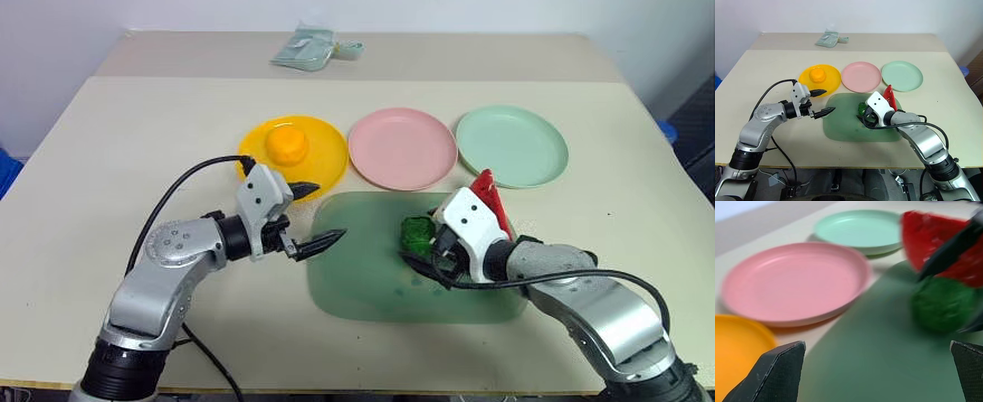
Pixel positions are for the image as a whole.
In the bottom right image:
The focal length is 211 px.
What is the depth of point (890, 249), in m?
0.35
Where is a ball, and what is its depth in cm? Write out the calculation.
Pixel: (943, 304)
Edges: (914, 292), (970, 318)
Size in the image = sqrt((970 - 914)^2 + (318 - 292)^2) = 62 px
Physical size: about 5.9 cm
Distance from the camera = focal length * physical size / size in the image = 211 * 5.9 / 62 = 20.1 cm
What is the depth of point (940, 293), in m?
0.19
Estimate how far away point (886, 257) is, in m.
0.35
